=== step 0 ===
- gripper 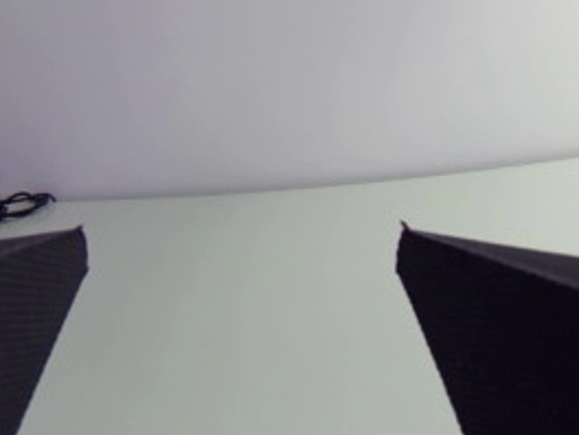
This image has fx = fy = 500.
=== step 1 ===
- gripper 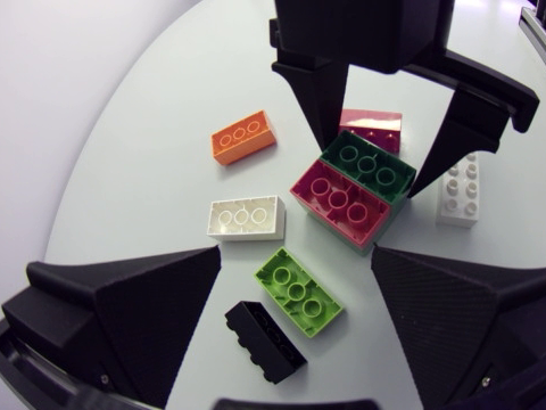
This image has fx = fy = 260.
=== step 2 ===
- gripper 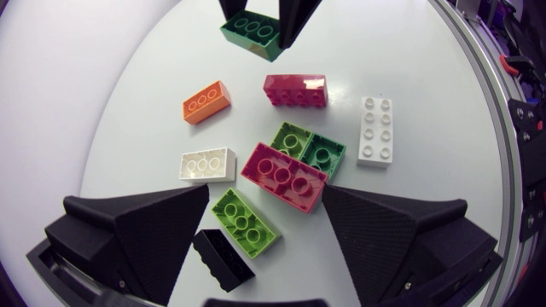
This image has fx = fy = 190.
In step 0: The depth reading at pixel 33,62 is seventy-one centimetres.
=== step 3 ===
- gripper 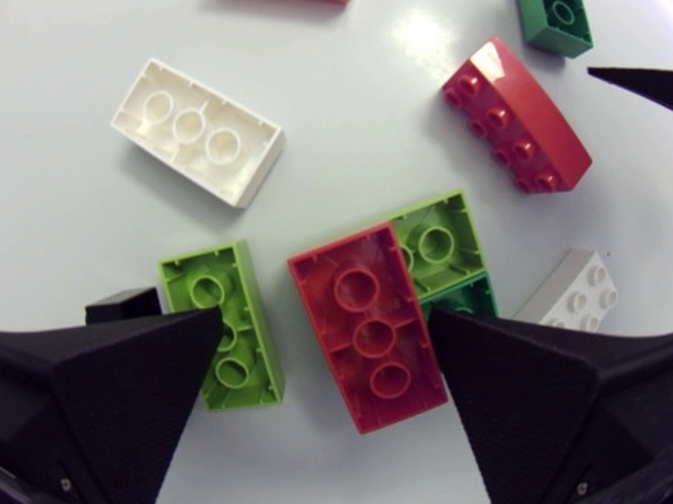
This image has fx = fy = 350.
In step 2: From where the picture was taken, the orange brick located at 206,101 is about twenty-four centimetres away.
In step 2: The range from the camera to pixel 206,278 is seventeen centimetres.
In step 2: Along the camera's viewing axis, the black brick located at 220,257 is fourteen centimetres out.
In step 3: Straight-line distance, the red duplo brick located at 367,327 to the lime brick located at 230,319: five centimetres.
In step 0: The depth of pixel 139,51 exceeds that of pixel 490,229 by fourteen centimetres.
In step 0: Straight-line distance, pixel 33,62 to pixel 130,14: nineteen centimetres.
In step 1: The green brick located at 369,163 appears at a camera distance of seventeen centimetres.
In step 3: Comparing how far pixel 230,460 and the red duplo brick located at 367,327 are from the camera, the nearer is the red duplo brick located at 367,327.
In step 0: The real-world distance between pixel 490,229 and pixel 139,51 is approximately fifty-seven centimetres.
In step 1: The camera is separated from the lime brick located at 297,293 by eighteen centimetres.
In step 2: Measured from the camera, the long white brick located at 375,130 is fifteen centimetres away.
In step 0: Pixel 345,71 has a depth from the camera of seventy-four centimetres.
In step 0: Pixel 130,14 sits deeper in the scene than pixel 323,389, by thirty-four centimetres.
